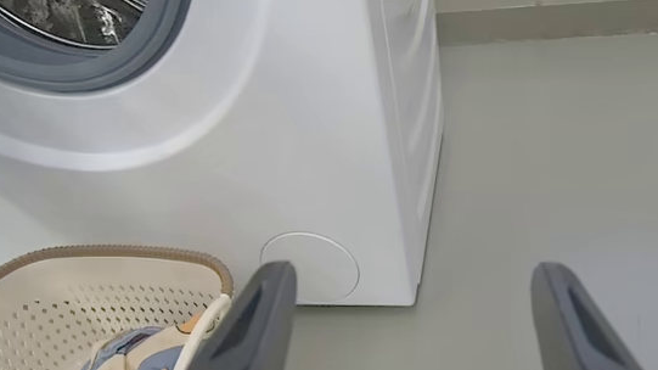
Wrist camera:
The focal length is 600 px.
Q: Depth of the basket at (101, 254) from the viewer? Reply in plain English.
A: Approximately 645 mm.
Q: Guess how far point (305, 50) is from the lens. Reply in plain English.
A: About 480 mm from the camera.
Q: How much distance separates the camera from point (178, 115)? Reply in plain English.
A: Roughly 569 mm.
